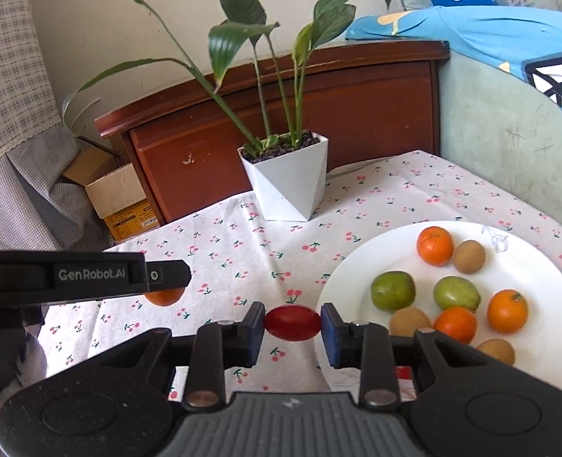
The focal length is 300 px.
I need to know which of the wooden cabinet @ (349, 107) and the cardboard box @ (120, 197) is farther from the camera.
The cardboard box is further away.

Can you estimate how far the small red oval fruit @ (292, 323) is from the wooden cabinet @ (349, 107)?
13.3 inches or so.

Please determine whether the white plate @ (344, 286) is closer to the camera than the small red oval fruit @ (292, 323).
No

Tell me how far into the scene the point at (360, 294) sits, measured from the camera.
I'd say 8.7 inches.

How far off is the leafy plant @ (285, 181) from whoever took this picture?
It's roughly 12.3 inches from the lens.

